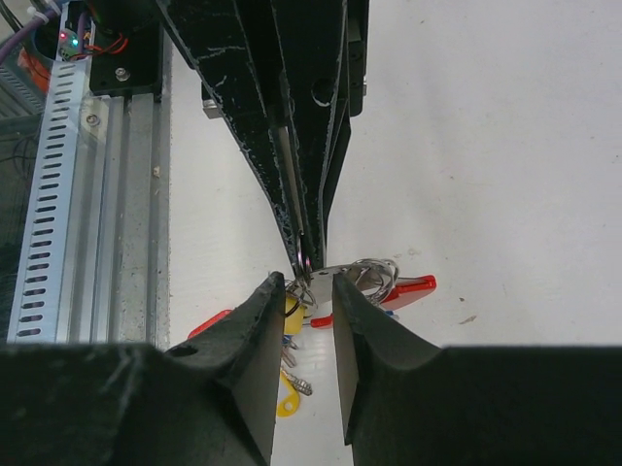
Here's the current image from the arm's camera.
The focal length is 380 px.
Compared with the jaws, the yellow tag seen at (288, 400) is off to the left.
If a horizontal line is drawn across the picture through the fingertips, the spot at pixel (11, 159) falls above it.
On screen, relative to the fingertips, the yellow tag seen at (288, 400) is lower.
